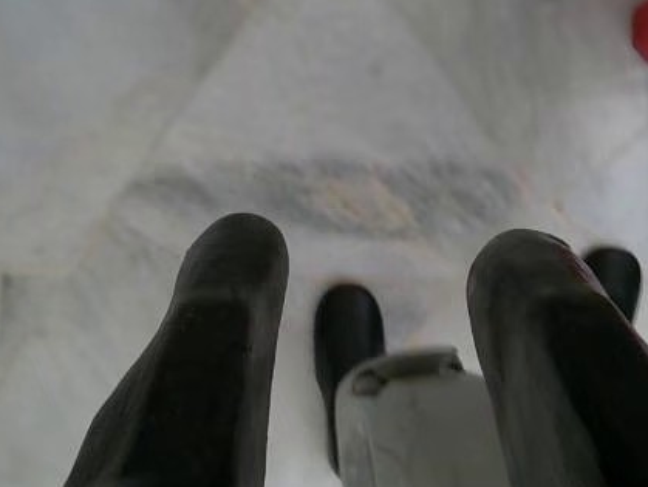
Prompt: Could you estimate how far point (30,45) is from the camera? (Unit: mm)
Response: 635 millimetres

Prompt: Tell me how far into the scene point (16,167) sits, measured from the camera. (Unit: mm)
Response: 642 millimetres

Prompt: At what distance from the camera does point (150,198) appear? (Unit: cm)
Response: 64.1 centimetres

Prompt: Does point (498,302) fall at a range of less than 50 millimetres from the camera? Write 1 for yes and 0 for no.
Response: 0

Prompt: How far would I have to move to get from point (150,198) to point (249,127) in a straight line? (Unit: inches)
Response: 4.9 inches

